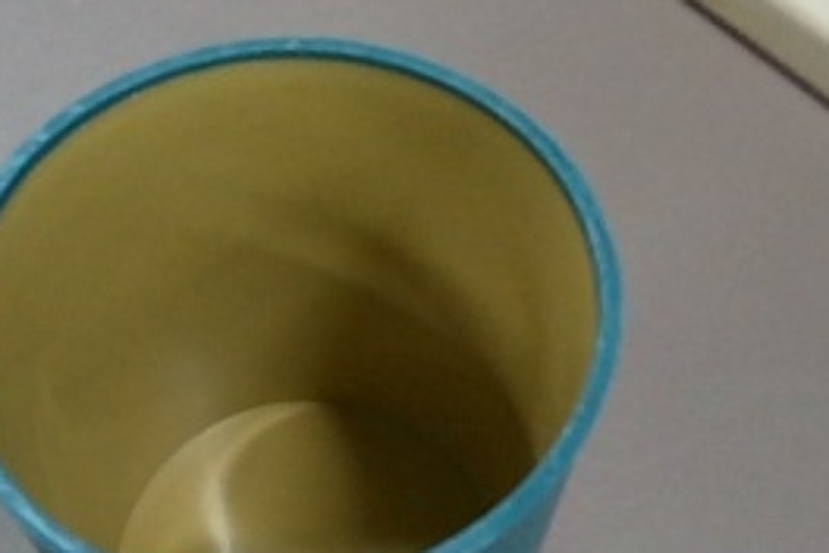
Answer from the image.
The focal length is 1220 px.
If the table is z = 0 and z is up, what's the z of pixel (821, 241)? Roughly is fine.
Its height is 0 in.
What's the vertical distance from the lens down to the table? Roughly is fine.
It's 9 in up.
